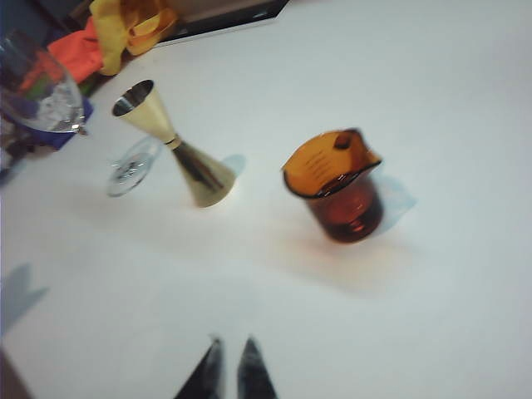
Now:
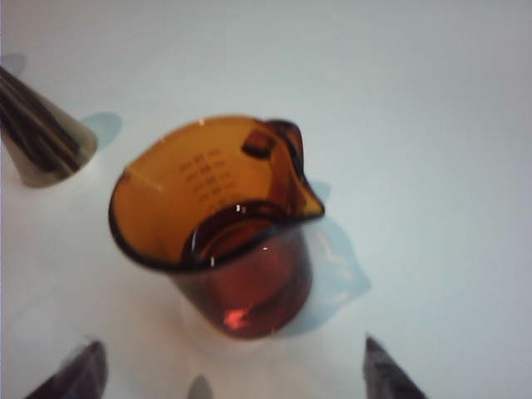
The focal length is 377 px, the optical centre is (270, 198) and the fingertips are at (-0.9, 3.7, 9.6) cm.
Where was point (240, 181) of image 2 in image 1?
[334, 164]
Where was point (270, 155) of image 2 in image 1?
[349, 146]
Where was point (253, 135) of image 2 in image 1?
[338, 139]
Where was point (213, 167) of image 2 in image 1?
[320, 160]
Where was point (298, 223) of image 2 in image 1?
[370, 168]
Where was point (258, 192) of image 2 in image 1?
[345, 168]
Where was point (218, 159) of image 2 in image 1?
[322, 155]
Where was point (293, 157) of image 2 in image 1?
[362, 141]
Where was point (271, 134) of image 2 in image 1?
[348, 134]
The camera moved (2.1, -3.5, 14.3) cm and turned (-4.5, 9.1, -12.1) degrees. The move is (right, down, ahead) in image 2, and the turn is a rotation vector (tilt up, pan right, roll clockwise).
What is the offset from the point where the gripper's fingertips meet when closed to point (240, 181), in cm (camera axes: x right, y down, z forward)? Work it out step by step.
In image 1: (334, 164)
Lens distortion: small
With the camera's turn undone = (334, 164) rotated by (4.5, -9.1, 12.1) degrees = (283, 143)
Shift in x = 283 − 240 = 43 px
Pixels from centre = 283 − 270 = 13 px
Depth = (focal length × move right − pixels from centre × move ahead) / shift = (377 × 2.1 − 13 × 14.3) / 43 = (791.7 − 185.9) / 43 = 605.8 / 43 = 14.1 cm
Right of the camera = (x − centre x) × depth / focal length = (240 − 270) × 14.1 / 377 = -1.1 cm
Down from the camera = (y − centre y) × depth / focal length = (181 − 198) × 14.1 / 377 = -0.6 cm
Offset = (right, down, depth) − fingertips = (-1.1, -0.6, 14.1) − (-0.9, 3.7, 9.6) = (-0.2, -4.3, 4.5) cm
Between the fingers? no
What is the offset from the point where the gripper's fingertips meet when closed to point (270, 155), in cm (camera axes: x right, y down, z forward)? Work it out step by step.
In image 1: (349, 146)
Lens distortion: small, but the point shifts too little to triangulate reliably
Depth ≈ 13.4 cm
Right of the camera = (x − centre x) × depth / focal length = (270 − 270) × 13.4 / 377 = 0.0 cm
Down from the camera = (y − centre y) × depth / focal length = (155 − 198) × 13.4 / 377 = -1.5 cm
Offset = (right, down, depth) − fingertips = (0.0, -1.5, 13.4) − (-0.9, 3.7, 9.6) = (0.9, -5.2, 3.8) cm
Between the fingers? no
